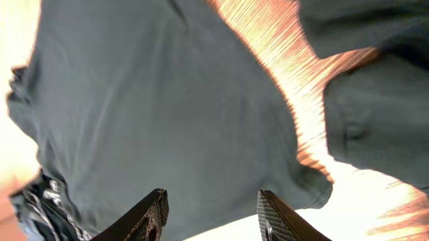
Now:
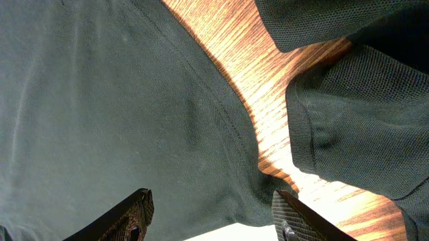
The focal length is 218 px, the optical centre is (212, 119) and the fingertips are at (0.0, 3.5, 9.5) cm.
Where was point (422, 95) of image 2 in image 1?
out of view
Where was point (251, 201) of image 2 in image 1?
[289, 186]
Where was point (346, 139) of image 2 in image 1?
[377, 132]
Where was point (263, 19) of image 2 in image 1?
[306, 34]
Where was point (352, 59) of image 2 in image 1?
[379, 65]
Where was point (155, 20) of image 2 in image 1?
[219, 37]
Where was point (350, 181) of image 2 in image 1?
[379, 168]
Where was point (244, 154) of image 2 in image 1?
[285, 145]
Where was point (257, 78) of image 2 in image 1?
[299, 81]
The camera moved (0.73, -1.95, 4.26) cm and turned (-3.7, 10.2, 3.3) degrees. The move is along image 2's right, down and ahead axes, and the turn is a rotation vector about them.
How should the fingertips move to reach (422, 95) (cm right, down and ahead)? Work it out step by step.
Same point in image 1: out of view, so can't triangulate
Estimated depth ≈ 9.1 cm
Right of the camera = (x − centre x) × depth ÷ focal length = (422 − 212) × 9.1 ÷ 218 = 8.8 cm
Down from the camera = (y − centre y) × depth ÷ focal length = (95 − 119) × 9.1 ÷ 218 = -1.0 cm
From the fingertips = (right, down, depth) − fingertips = (8.8, -1.0, 9.1) − (0.0, 3.5, 9.5) = (8.8, -4.5, -0.4) cm
Between the fingers? no
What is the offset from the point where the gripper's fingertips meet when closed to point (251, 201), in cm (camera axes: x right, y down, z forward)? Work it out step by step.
Same point in image 1: (289, 186)
Lens distortion: small
Without the rotation = (289, 186) rotated by (3.7, -10.2, -3.3) degrees = (250, 165)
Shift in y = 165 − 201 = -36 px
Pixels from centre = 165 − 119 = 46 px
Depth = (focal length × move down − pixels from centre × move ahead) ÷ shift = (218 × (-1.95) − 46 × 4.26) ÷ (-36) = (-425.1 − 195.96) ÷ (-36) = -621.06 ÷ (-36) = 17.3 cm
Right of the camera = (x − centre x) × depth ÷ focal length = (251 − 212) × 17.3 ÷ 218 = 3.1 cm
Down from the camera = (y − centre y) × depth ÷ focal length = (201 − 119) × 17.3 ÷ 218 = 6.5 cm
From the fingertips = (right, down, depth) − fingertips = (3.1, 6.5, 17.3) − (0.0, 3.5, 9.5) = (3.1, 3.0, 7.8) cm
Between the fingers? no
